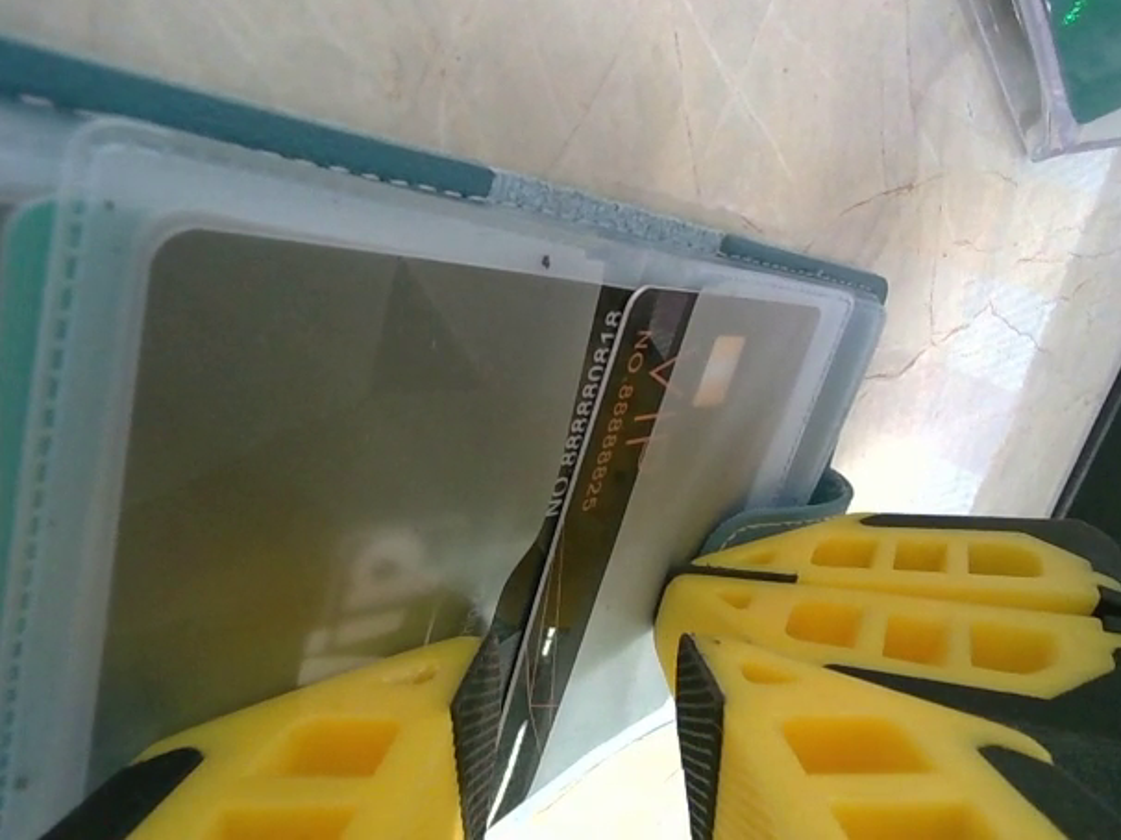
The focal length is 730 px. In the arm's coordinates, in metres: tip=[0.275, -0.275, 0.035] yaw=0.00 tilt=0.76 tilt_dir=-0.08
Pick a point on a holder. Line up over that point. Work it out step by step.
Holder: pixel (1110, 45)
Spot straight below the gripper: (536, 630)
Gap right in the image ≈ 0.142 m
Gap up in the image ≈ 0.067 m
Image right, in the arm's axes = (cos(yaw), sin(yaw)) = (cos(0.00), sin(0.00)) = (1.000, 0.000)
Image up, in the arm's axes = (-sin(yaw), cos(yaw)) = (0.000, 1.000)
Move = gap right × image right + gap up × image up = 0.142 × (1.000, 0.000) + 0.067 × (0.000, 1.000) = (0.142, 0.067) m
New position = tip + move = (0.275, -0.275) + (0.142, 0.067) = (0.417, -0.208) m
Distance to move = √(0.142² + 0.067²) = 0.157 m
Lined up before moving (within 0.02 m)? 0.157 ≥ 0.02, so no
